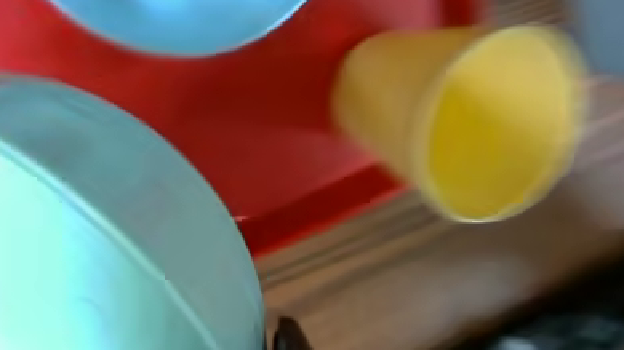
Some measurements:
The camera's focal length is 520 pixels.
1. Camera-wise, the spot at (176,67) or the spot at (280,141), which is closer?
The spot at (176,67)
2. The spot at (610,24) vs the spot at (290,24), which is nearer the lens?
The spot at (290,24)
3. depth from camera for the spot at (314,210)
263 mm
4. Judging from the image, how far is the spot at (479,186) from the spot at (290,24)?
108 mm
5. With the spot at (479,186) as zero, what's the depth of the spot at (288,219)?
41 mm
